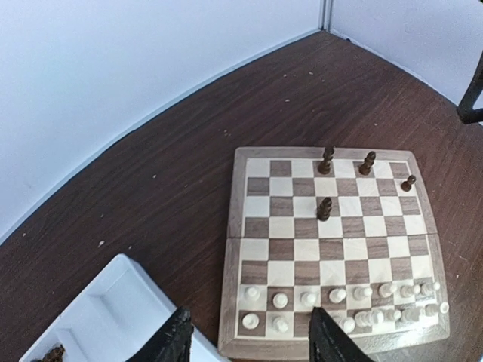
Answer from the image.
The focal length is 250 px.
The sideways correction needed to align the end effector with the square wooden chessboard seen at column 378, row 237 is 6.4 inches right.
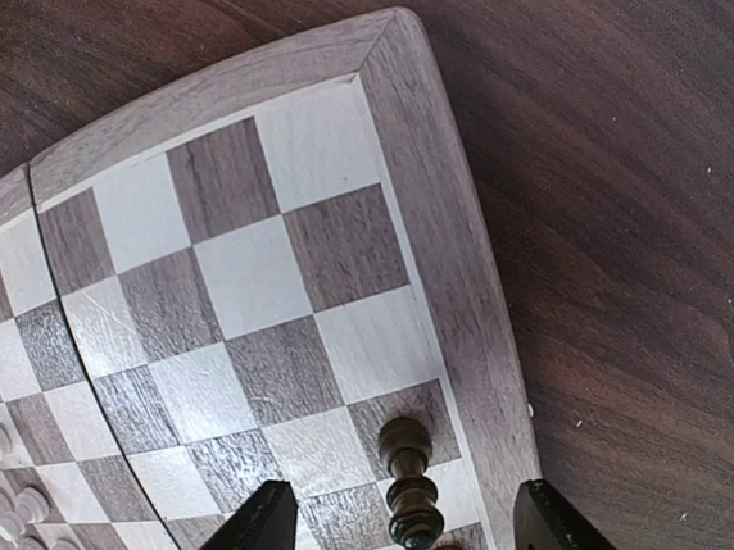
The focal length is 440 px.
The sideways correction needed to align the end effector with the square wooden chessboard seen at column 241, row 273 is 1.9 inches left.
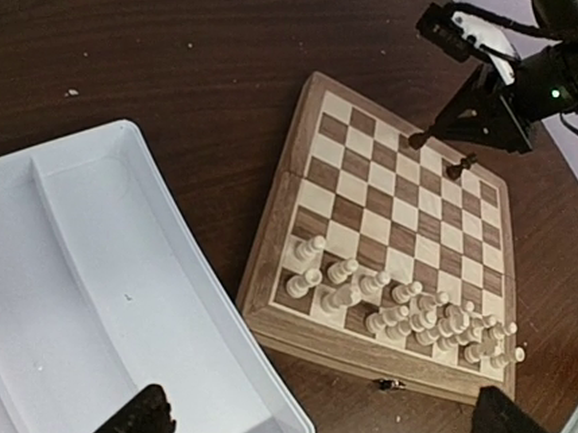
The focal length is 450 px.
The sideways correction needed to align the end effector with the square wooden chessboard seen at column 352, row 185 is 1.1 inches right.
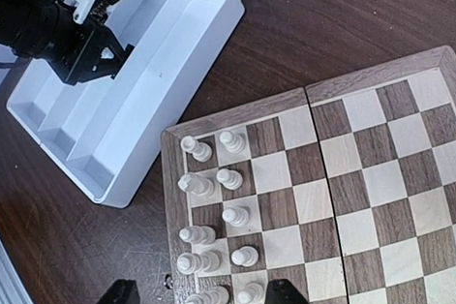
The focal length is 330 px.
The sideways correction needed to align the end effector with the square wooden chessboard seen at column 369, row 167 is 5.1 inches right.
